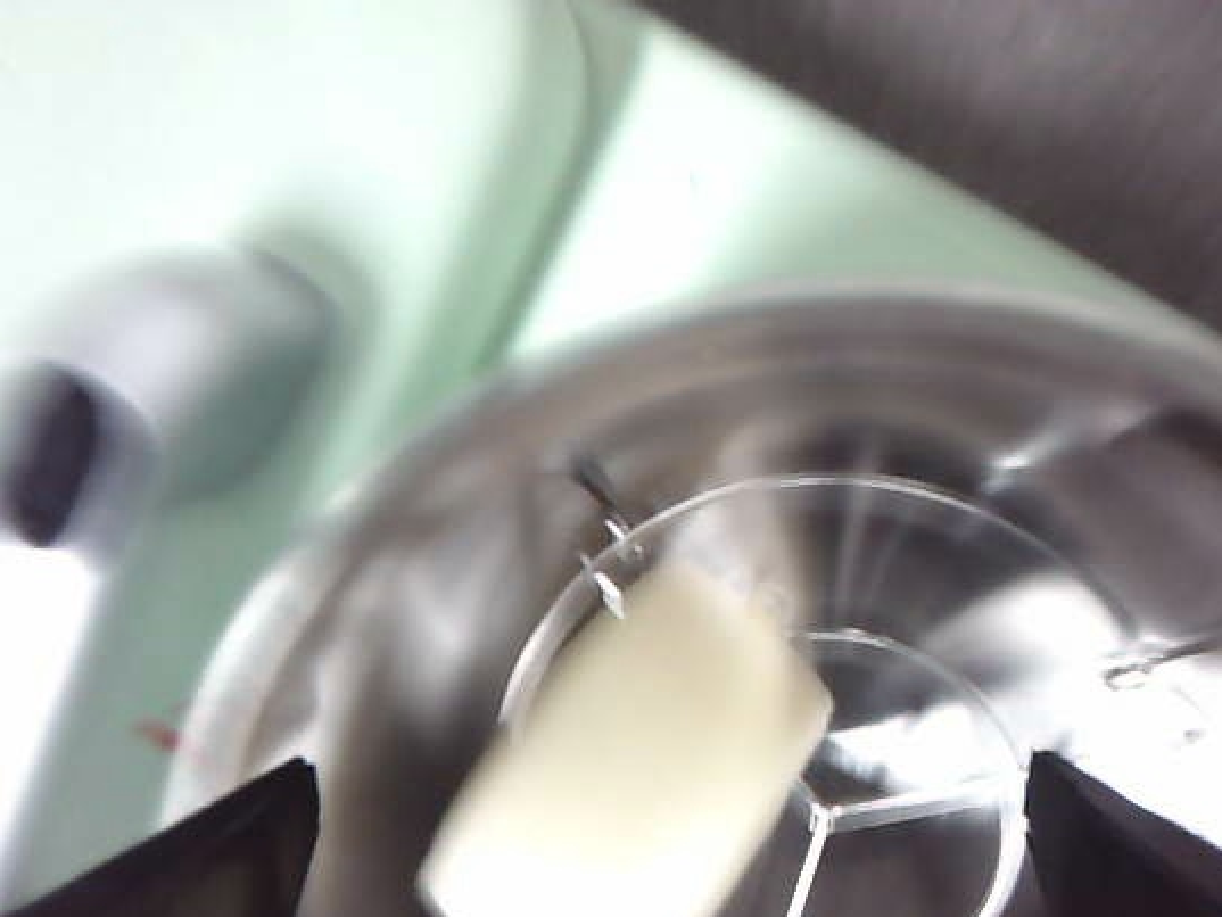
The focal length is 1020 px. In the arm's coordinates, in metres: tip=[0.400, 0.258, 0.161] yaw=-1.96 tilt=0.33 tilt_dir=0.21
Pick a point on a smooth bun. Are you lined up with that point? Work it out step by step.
Smooth bun: at (633, 799)
Going straight down, the gripper lands at: (693, 762)
Error right in the image ≈ -0.007 m
Error up in the image ≈ -0.005 m
Image right, in the arm's axes = (cos(yaw), sin(yaw)) = (cos(-1.96), sin(-1.96)) = (-0.379, -0.925)
Image up, in the arm's axes = (-sin(yaw), cos(yaw)) = (0.925, -0.379)
Move = error right × image right + error up × image up = -0.007 × (-0.379, -0.925) + (-0.005) × (0.925, -0.379) = (-0.002, 0.008) m
Goal = tip + move = (0.400, 0.258) + (-0.002, 0.008) = (0.398, 0.266) m
Distance to move = √((-0.002)² + 0.008²) = 0.008 m
Lined up (within 0.02 m)? 0.008 < 0.02, so yes
